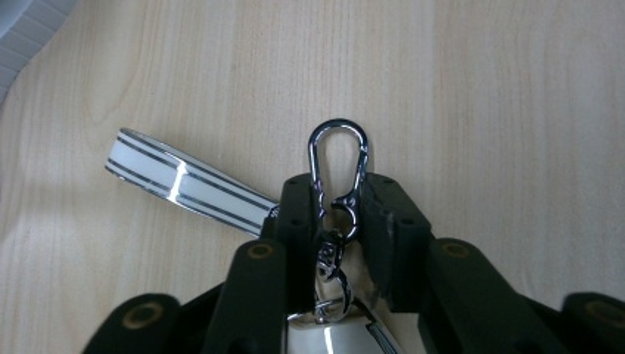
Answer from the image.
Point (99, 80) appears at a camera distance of 15.5 cm.
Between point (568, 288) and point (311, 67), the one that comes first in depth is point (568, 288).
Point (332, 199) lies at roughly 10.1 cm from the camera.
